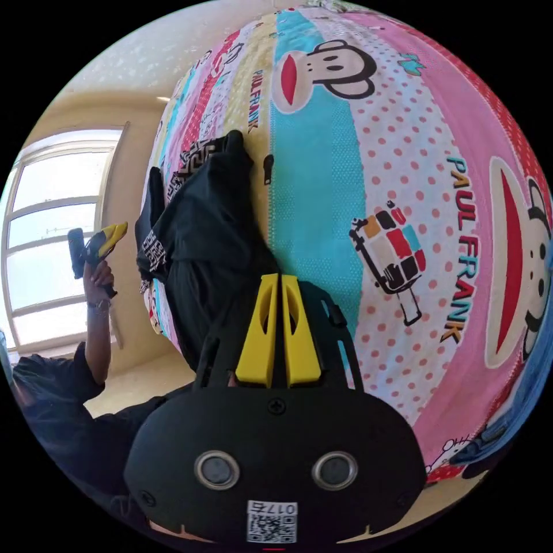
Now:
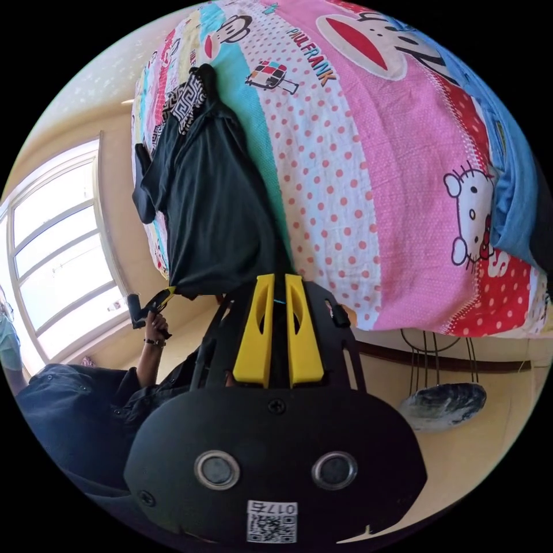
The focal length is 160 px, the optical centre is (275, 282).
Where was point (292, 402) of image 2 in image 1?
on the gripper
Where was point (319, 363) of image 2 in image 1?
on the gripper
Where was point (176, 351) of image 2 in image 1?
[150, 385]
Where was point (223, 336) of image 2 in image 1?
on the gripper
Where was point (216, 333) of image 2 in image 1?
on the gripper
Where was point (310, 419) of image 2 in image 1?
on the gripper
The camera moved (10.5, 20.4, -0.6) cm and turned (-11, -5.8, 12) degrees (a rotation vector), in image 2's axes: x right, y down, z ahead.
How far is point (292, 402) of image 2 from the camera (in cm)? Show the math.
In image 1: it moves with the camera, so can't triangulate
Estimated depth ≈ 4.5 cm
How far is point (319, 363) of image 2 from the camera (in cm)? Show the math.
In image 1: it moves with the camera, so can't triangulate
Estimated depth ≈ 6.2 cm
